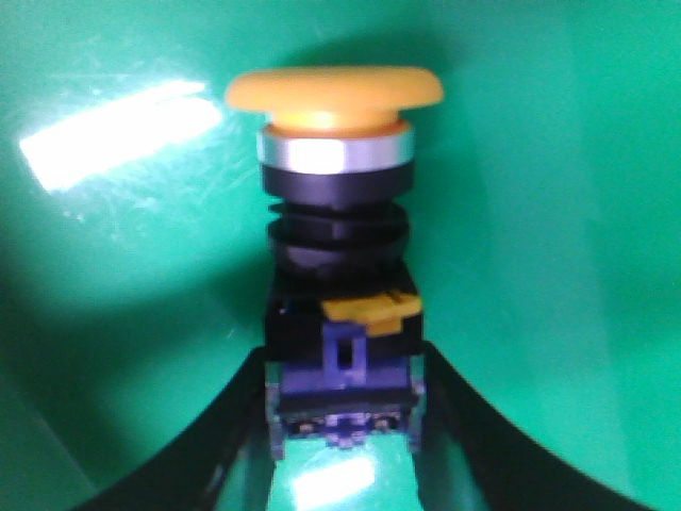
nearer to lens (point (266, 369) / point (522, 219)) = Point (266, 369).
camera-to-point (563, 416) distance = 14.3cm.
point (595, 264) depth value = 13.0cm.
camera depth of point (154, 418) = 12.6cm.
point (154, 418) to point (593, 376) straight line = 11.3cm.
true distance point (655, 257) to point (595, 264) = 1.6cm.
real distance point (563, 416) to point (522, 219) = 5.8cm.
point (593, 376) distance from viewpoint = 14.0cm.
